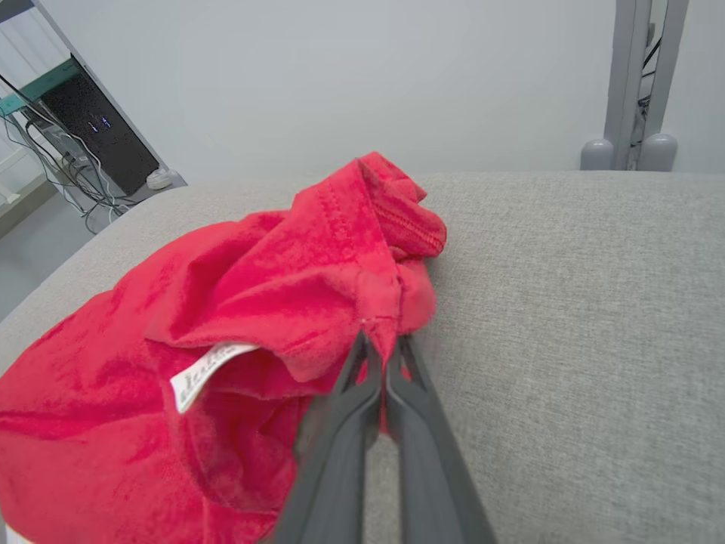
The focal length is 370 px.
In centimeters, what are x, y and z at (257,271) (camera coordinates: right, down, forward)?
(-3.7, 0.0, 13.5)

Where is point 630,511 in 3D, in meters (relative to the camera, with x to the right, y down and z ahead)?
(0.090, 0.081, 0.117)

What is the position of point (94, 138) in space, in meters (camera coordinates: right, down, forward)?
(-0.939, -0.467, 1.308)

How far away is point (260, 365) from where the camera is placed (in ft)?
0.455

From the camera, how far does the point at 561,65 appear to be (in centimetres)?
42.6

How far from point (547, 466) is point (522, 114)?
474 millimetres

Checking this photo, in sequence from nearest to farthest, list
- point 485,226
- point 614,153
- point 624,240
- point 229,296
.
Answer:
point 229,296 < point 624,240 < point 485,226 < point 614,153

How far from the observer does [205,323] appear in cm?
13.5

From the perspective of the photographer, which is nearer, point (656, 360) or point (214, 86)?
point (656, 360)

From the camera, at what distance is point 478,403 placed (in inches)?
6.34

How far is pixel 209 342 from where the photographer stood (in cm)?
12.3

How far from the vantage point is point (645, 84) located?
40.6cm

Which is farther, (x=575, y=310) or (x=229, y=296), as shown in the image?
(x=575, y=310)

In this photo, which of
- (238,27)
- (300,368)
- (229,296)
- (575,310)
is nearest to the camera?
(300,368)

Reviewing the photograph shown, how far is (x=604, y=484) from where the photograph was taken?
12.5 centimetres

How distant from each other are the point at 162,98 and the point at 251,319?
32.51 inches

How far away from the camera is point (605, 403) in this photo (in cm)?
14.4

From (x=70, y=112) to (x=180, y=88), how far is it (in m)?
0.826

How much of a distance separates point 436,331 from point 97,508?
16.6 centimetres

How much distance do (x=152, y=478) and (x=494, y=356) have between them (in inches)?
6.25

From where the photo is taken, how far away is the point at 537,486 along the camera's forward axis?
0.432 feet

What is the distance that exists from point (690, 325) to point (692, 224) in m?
0.083

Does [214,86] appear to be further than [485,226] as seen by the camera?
Yes
